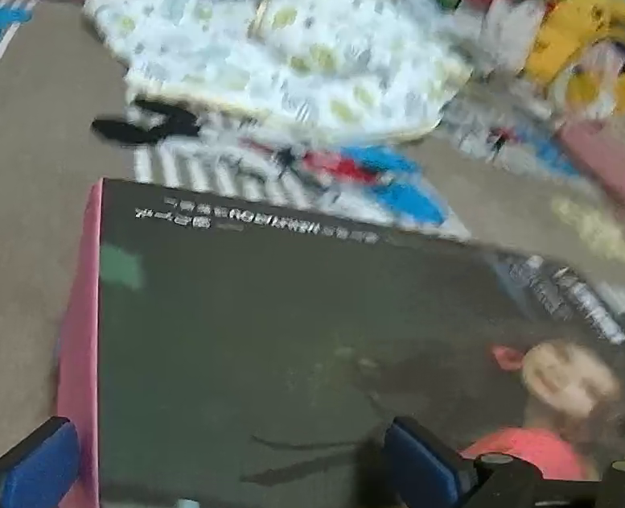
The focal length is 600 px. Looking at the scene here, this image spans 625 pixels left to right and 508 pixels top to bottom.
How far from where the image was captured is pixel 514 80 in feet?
5.126

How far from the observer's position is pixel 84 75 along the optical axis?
0.639 m

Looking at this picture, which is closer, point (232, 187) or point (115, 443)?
point (115, 443)

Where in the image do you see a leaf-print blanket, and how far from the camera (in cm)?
(303, 60), 80.6 cm

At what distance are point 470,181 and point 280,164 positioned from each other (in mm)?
302

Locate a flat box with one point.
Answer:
[279,342]

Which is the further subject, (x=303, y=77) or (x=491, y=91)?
(x=491, y=91)

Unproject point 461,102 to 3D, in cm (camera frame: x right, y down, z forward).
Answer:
(29.9, -29.8, 114.6)

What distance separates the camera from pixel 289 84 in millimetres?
738

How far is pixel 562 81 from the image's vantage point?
5.021 feet

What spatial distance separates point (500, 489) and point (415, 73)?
757mm

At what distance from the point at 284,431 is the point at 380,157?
0.603m

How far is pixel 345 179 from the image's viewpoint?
0.626m

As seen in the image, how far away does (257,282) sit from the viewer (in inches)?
7.69

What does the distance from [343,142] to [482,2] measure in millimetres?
1301

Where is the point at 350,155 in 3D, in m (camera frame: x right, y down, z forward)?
(0.045, -0.113, 0.691)

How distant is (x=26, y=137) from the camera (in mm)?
484

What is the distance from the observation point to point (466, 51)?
136.7 cm

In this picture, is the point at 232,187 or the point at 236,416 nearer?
the point at 236,416
